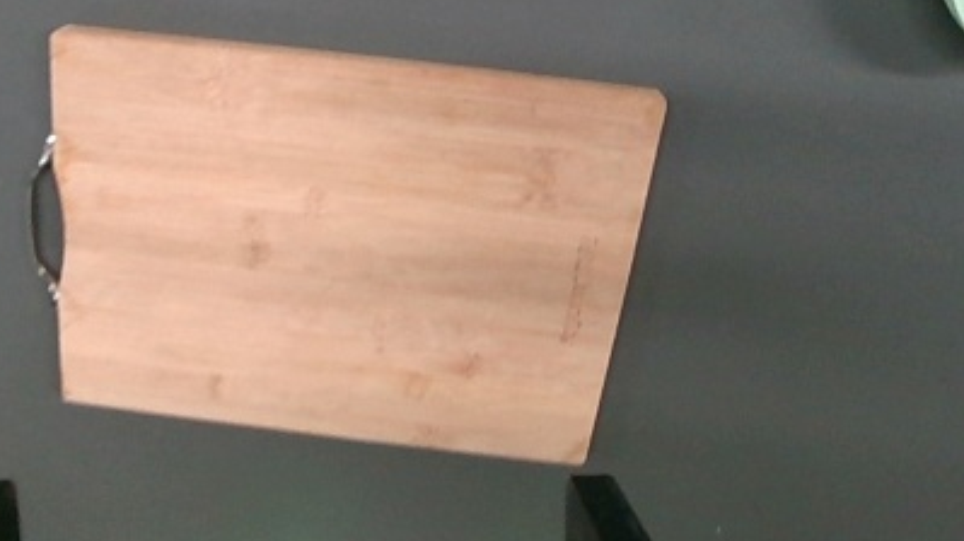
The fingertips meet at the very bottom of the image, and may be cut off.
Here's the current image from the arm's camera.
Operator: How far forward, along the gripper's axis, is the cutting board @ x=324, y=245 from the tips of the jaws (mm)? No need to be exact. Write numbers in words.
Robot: three hundred seventy-two millimetres
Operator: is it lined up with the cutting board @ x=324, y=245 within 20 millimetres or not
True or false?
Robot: true
